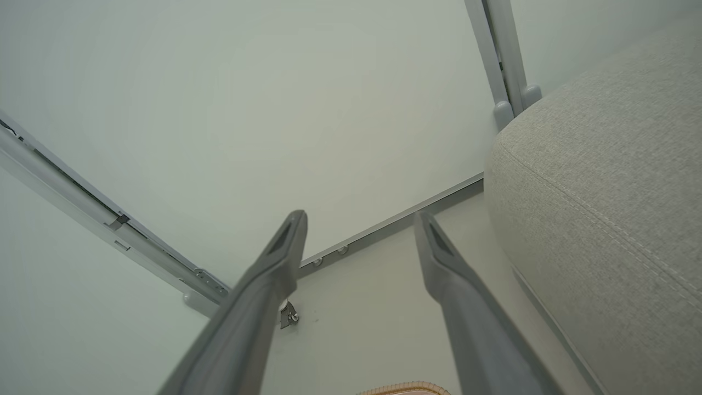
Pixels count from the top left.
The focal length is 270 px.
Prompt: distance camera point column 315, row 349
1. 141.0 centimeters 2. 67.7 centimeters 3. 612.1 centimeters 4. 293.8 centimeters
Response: 2. 67.7 centimeters

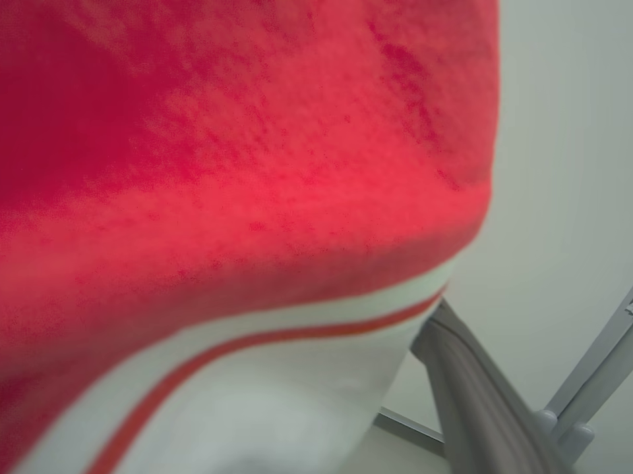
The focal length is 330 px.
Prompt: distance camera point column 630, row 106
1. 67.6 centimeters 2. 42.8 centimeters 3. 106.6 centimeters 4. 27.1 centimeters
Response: 2. 42.8 centimeters

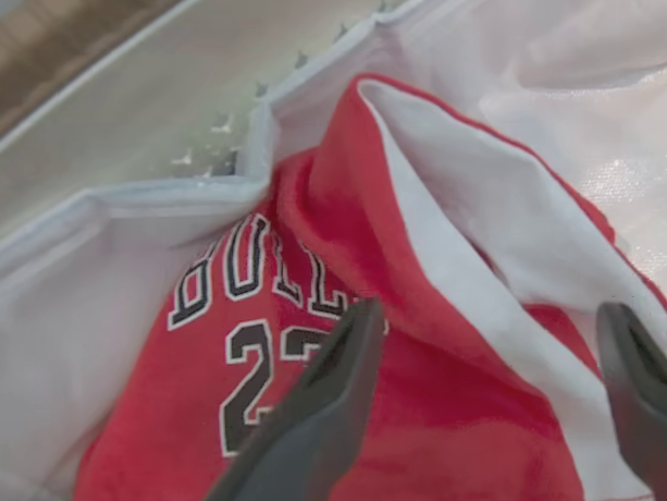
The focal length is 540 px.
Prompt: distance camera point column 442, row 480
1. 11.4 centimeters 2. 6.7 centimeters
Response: 1. 11.4 centimeters

